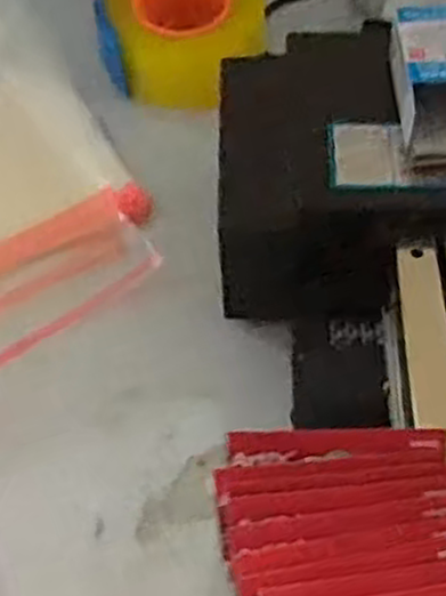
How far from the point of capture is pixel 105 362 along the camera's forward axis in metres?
0.60

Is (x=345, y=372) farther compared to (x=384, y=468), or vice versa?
(x=345, y=372)

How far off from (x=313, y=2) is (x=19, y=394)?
0.45m

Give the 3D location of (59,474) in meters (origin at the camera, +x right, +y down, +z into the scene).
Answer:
(-0.103, 0.111, 0.562)

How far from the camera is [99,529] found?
54.6 cm

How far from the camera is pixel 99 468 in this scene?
0.56 meters

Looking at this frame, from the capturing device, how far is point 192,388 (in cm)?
59.6

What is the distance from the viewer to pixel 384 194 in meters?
0.56

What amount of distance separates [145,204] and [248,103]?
5.17 inches

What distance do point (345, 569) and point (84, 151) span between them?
47.2cm

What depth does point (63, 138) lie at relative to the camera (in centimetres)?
74.6

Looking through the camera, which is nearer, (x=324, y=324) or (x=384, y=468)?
(x=384, y=468)

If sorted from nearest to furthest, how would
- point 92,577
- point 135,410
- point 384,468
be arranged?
1. point 384,468
2. point 92,577
3. point 135,410

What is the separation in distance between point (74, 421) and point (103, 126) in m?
0.27

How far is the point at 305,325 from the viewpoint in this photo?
0.57 meters

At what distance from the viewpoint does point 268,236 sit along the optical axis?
57.0 centimetres

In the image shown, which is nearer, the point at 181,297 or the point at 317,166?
the point at 317,166

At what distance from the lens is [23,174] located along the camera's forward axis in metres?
0.73

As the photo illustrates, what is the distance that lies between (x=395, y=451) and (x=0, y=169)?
465 mm

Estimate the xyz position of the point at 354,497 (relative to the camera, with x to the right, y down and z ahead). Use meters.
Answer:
(0.055, 0.084, 0.367)

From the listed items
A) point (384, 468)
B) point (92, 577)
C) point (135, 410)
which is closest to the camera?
point (384, 468)

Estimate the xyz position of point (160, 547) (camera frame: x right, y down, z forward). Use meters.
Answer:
(-0.039, 0.152, 0.535)
